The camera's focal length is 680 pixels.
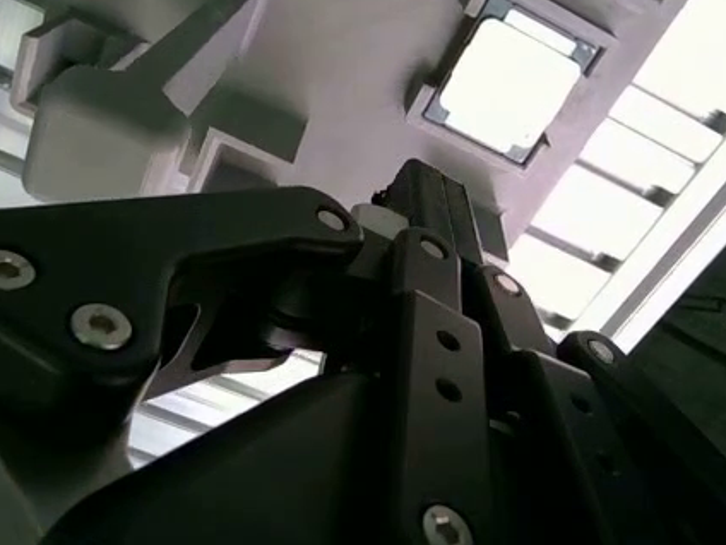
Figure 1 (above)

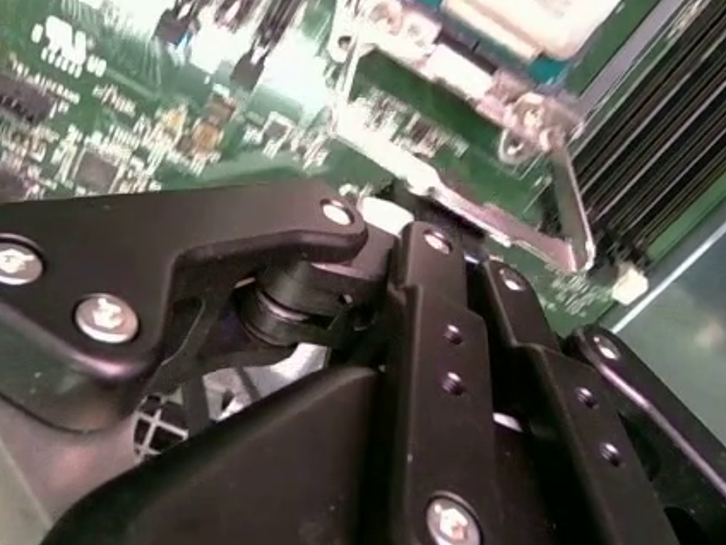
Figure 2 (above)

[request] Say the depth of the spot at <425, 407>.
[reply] Close to 8.0 cm.
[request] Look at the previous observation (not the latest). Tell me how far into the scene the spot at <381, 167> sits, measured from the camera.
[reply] 29.1 cm, roughly.
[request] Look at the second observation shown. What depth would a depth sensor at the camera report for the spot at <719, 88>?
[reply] Roughly 18.1 cm from the viewpoint.
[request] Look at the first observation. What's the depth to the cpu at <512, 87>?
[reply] I'd estimate 25.2 cm.
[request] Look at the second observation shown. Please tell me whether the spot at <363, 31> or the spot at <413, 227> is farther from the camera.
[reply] The spot at <363, 31> is the more distant one.
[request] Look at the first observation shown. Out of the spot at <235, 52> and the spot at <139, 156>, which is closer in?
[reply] The spot at <139, 156> sits closer.
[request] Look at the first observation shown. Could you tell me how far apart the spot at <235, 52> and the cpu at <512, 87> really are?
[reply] I'd say 10.6 cm.
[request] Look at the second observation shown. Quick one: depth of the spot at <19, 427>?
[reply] 7.1 cm.
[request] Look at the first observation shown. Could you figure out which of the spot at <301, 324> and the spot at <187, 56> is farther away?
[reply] The spot at <187, 56>.
